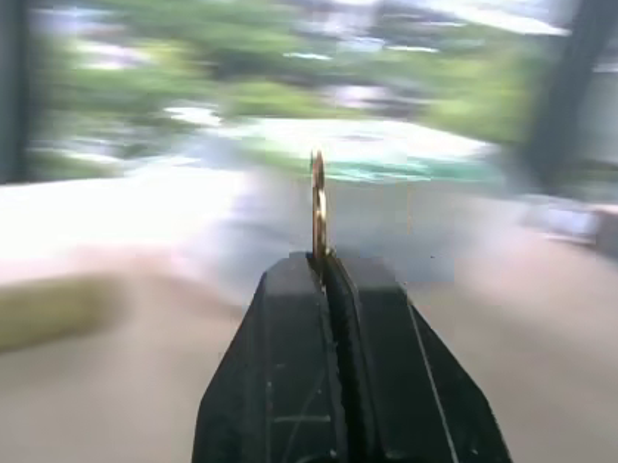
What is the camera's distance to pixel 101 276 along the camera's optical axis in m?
0.424

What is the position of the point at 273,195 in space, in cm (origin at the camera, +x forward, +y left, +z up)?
(42.4, 2.7, 2.7)

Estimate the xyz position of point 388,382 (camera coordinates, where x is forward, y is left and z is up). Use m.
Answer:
(0.065, -0.009, -0.017)

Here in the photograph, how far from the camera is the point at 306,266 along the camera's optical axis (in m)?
0.086

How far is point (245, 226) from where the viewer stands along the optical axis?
41.1 cm

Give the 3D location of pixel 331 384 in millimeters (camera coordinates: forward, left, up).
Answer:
(64, -2, -17)

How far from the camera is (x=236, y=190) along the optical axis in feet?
1.416

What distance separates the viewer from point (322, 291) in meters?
0.079

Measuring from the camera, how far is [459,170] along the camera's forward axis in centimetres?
48.6

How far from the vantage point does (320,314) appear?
0.240 ft

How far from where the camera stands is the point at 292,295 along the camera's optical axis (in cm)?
7.5

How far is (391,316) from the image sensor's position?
0.245 feet
